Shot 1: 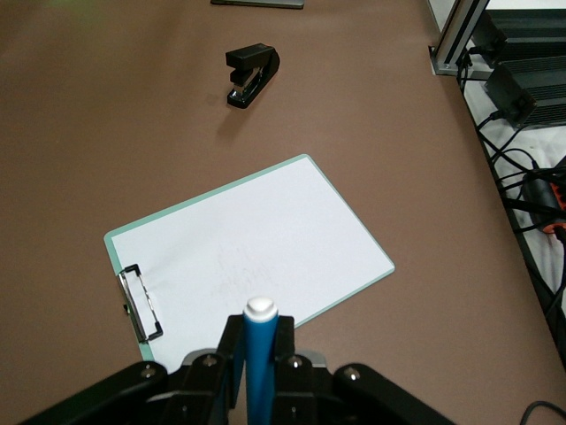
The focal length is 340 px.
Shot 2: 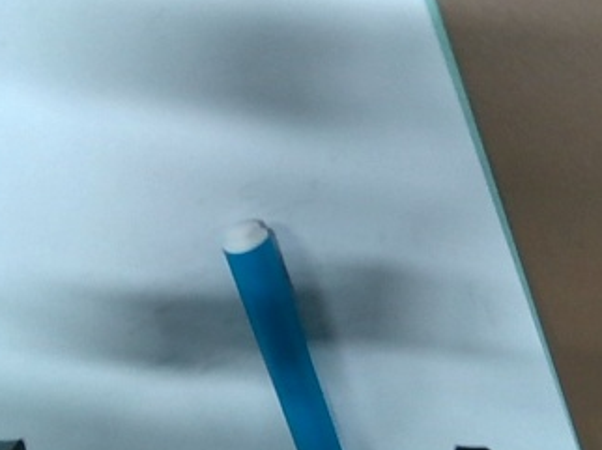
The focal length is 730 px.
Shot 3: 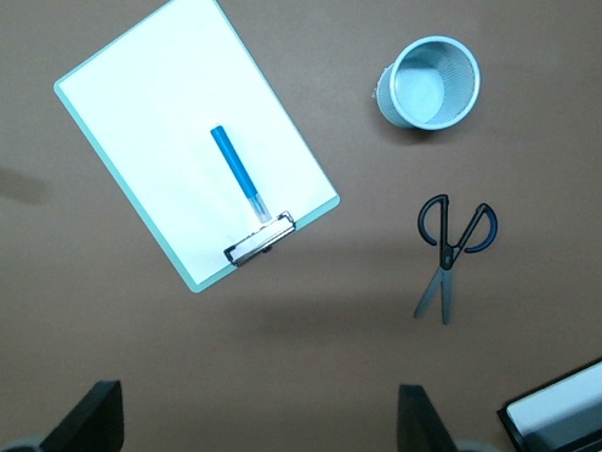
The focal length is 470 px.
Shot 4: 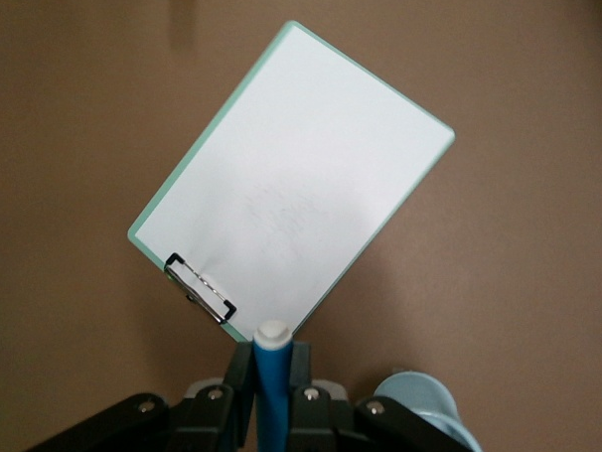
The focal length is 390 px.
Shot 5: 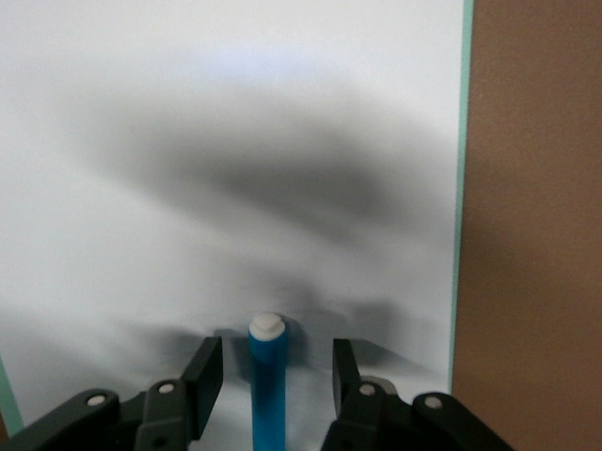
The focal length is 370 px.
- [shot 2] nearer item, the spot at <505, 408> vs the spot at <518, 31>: The spot at <518, 31>.
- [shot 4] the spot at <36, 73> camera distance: 49 centimetres.
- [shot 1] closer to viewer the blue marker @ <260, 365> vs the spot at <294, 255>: The blue marker @ <260, 365>.
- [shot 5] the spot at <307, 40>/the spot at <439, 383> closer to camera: The spot at <307, 40>.
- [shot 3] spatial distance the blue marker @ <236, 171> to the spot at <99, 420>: 44 centimetres.
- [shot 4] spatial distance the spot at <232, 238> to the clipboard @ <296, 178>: 10 centimetres.
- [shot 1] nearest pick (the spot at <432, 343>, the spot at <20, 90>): The spot at <432, 343>.
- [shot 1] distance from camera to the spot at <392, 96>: 62 centimetres.
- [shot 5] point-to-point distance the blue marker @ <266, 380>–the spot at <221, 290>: 4 centimetres.
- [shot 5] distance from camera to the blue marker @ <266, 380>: 15 centimetres.
